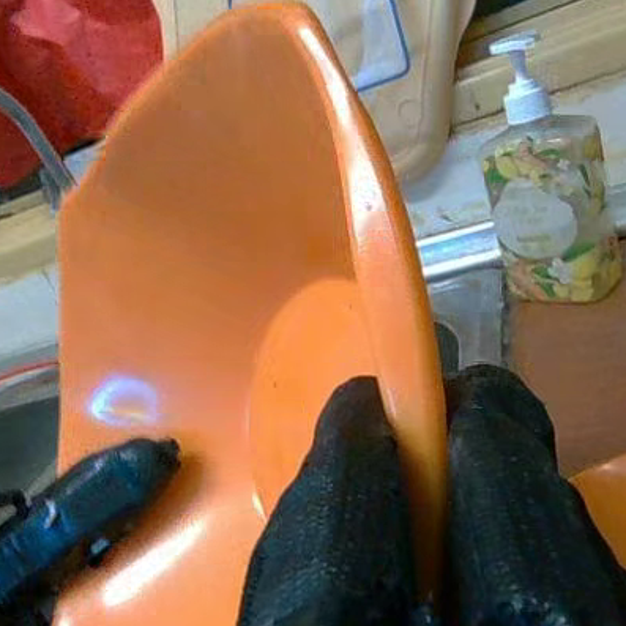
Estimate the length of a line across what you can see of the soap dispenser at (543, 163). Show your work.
Physical size ≈ 18.1 cm
Endpoints: (522, 36), (566, 302)
Apparent size = √((566 − 522)² + (302 − 36)²) = 270 px
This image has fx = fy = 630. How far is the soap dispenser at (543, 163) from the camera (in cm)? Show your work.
Distance from the camera = focal length × physical size / apparent size = 630 × 18.1 / 270 = 42.2 cm
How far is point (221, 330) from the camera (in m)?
0.22
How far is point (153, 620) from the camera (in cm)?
20.9
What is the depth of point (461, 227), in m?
0.58
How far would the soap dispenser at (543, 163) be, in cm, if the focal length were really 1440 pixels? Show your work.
Distance from the camera = focal length × physical size / apparent size = 1440 × 18.1 / 270 = 96.5 cm
